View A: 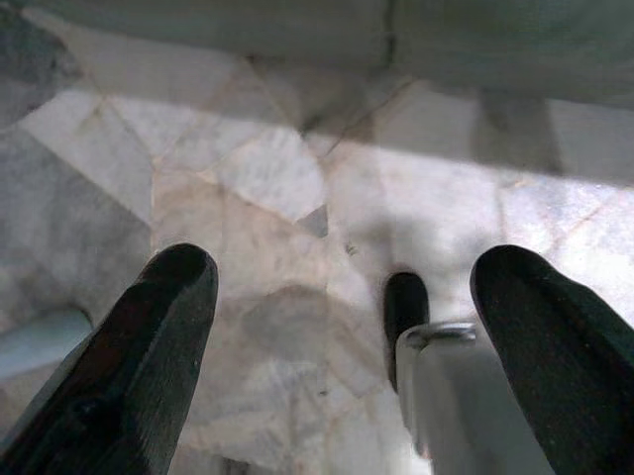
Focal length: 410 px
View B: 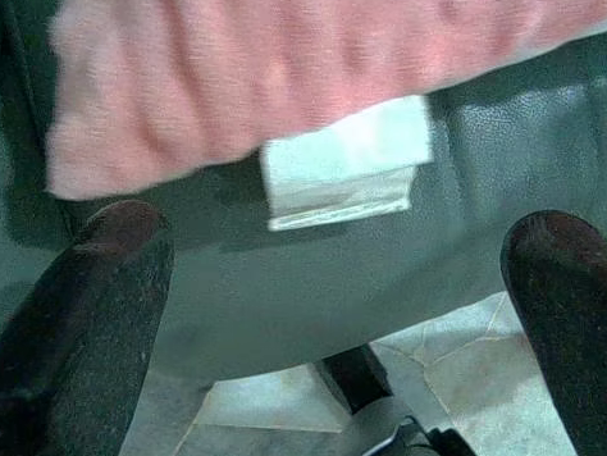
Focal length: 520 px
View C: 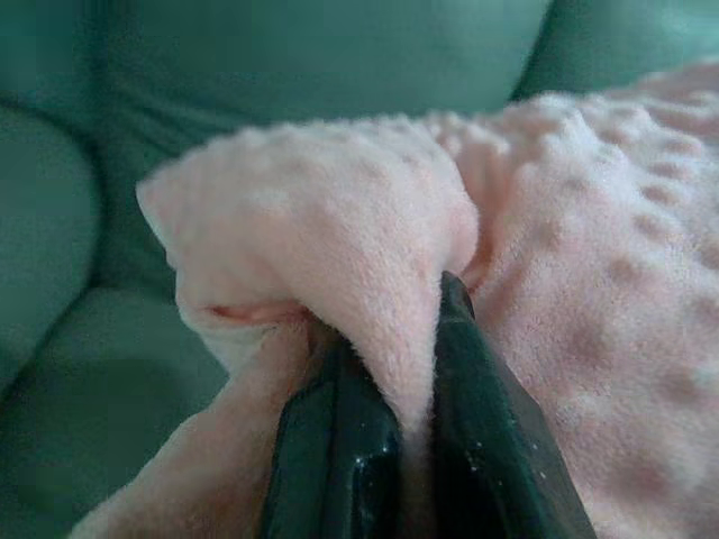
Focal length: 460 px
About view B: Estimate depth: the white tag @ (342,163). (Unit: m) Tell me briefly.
It's 0.142 m away.

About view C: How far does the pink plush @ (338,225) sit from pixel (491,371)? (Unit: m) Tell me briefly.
~0.031 m

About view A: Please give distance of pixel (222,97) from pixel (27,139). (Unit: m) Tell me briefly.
Straight line: 0.380 m.

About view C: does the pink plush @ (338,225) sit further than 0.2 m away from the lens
No

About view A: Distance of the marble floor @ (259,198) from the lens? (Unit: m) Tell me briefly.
Around 0.664 m.

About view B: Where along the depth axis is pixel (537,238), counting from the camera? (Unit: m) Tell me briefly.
I'd estimate 0.092 m.

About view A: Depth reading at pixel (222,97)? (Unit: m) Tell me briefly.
Approximately 0.674 m.

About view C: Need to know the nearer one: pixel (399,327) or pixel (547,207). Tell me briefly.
Should be pixel (399,327).

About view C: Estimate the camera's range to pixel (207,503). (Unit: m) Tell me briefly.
Pixel (207,503) sits about 0.068 m away.

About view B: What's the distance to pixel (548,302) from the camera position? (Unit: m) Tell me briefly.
It's roughly 0.087 m from the lens.

